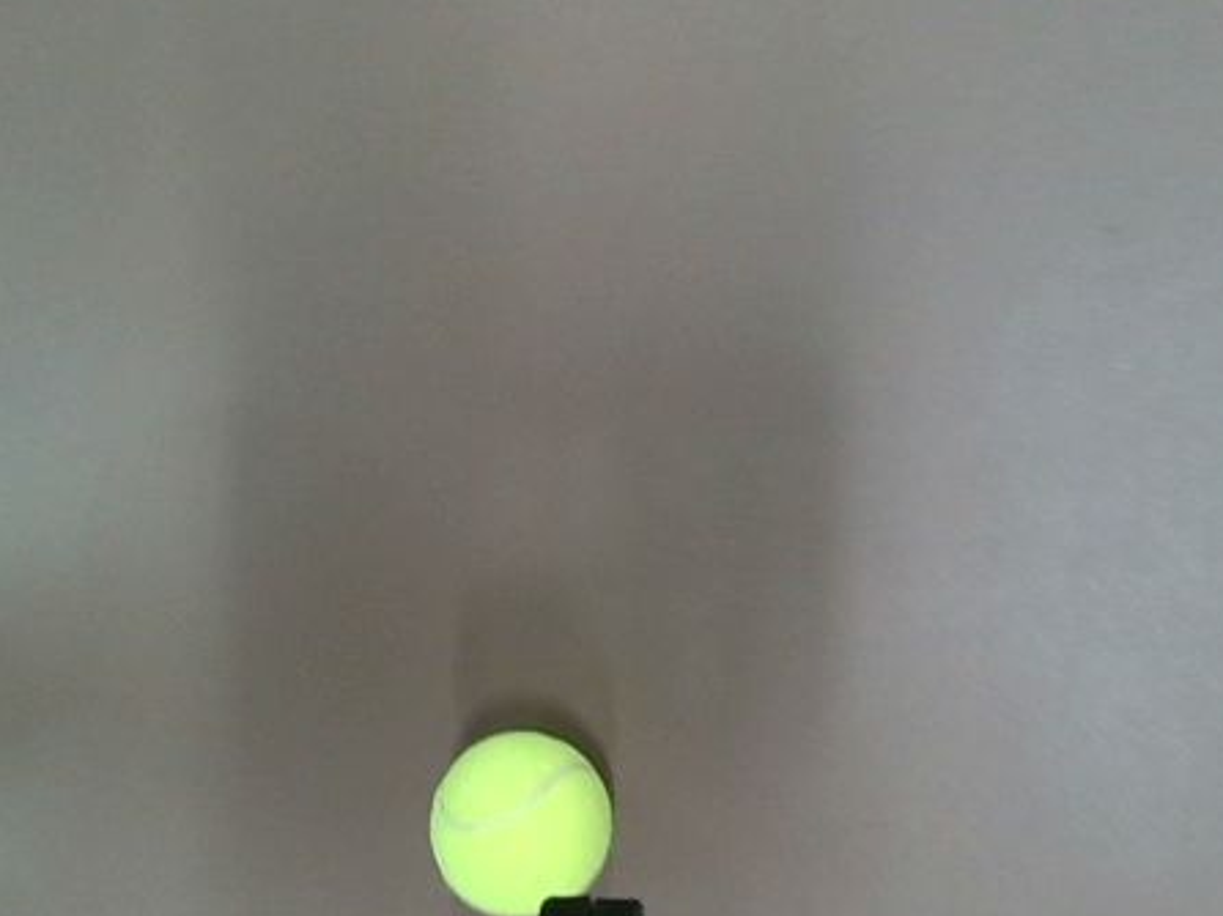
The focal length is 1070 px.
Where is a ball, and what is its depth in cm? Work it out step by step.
Position in the image: (522, 804)
Endpoints: (431, 825), (610, 825)
Apparent span = 610 - 431 = 179 px
Real span ~ 5.7 cm
Distance = focal length * real span / apparent span = 1070 * 5.7 / 179 = 34.1 cm
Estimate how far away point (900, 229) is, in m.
0.338
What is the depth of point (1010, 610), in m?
0.341
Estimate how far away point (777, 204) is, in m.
0.347
